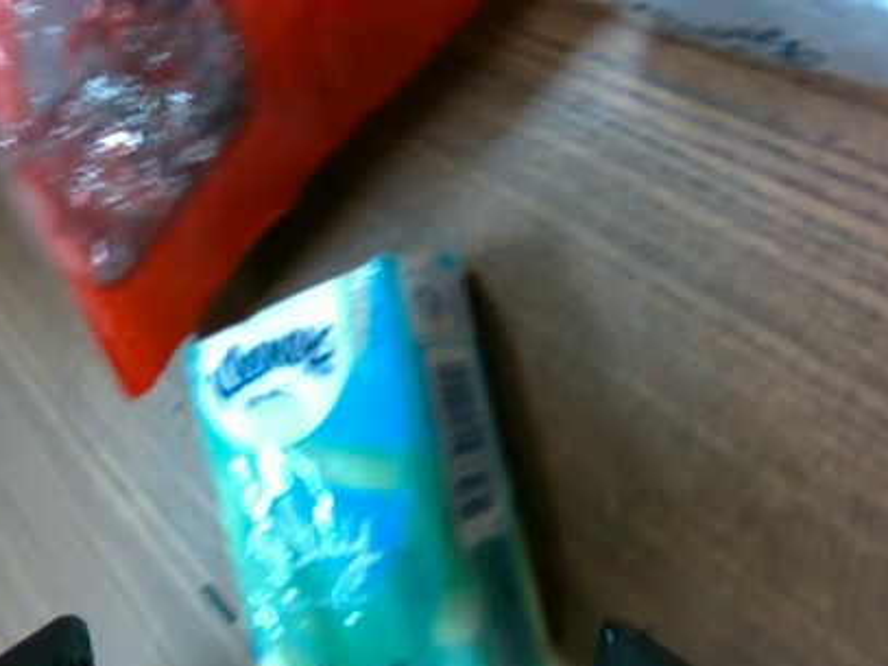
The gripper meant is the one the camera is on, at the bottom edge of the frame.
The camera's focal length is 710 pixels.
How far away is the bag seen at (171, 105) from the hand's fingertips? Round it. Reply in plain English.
Right now, the bag seen at (171, 105) is 9 centimeters from the gripper tips.
